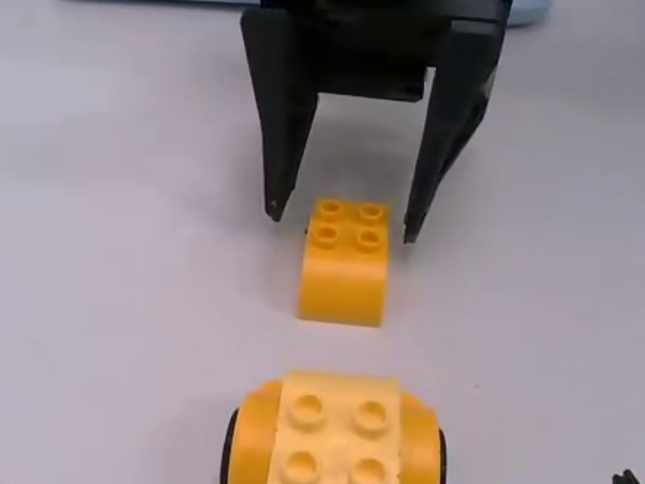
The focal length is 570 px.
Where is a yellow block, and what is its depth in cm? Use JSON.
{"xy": [345, 258], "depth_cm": 21.3}
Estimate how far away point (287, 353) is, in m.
0.210
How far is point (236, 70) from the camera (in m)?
0.353
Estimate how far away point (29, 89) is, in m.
0.332
